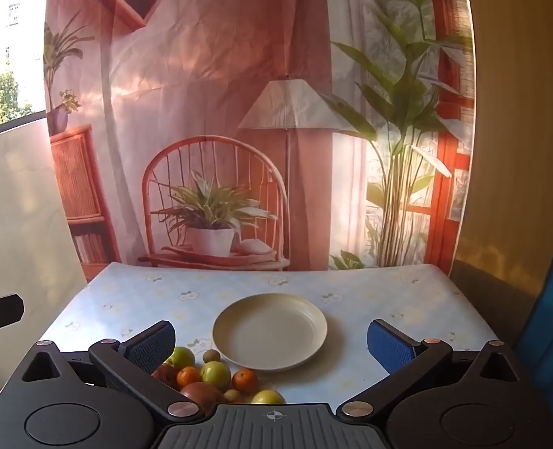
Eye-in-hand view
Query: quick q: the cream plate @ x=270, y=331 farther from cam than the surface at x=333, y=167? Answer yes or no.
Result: no
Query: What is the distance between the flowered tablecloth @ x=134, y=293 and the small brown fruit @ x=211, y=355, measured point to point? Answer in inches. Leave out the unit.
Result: 12.2
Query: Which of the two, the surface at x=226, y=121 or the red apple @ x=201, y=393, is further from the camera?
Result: surface at x=226, y=121
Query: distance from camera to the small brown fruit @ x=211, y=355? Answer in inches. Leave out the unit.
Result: 16.8
